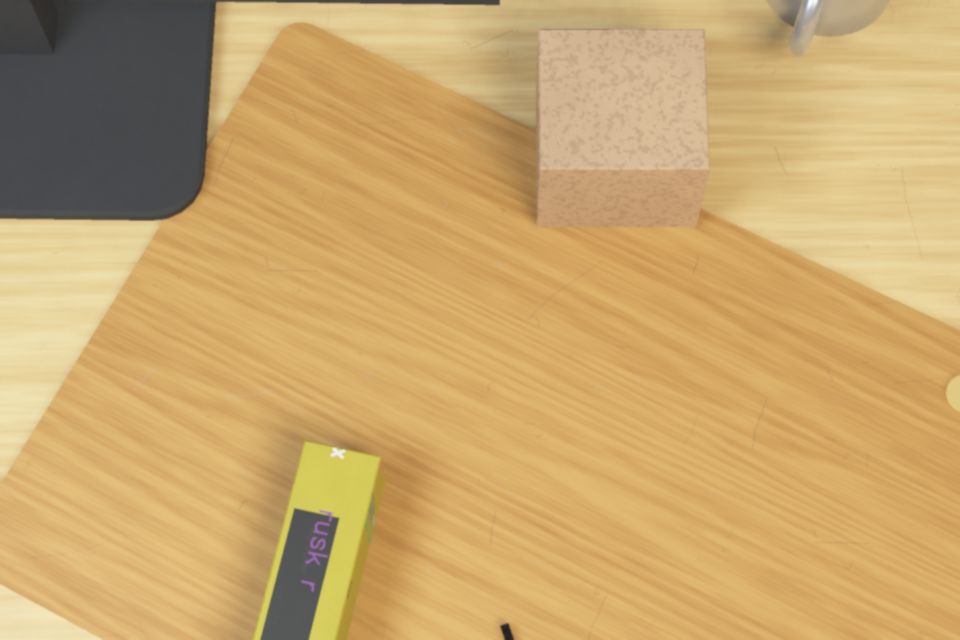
Question: Exceeds 20 cm in width: the box at 621,127? Format: JSON
Answer: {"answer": false}

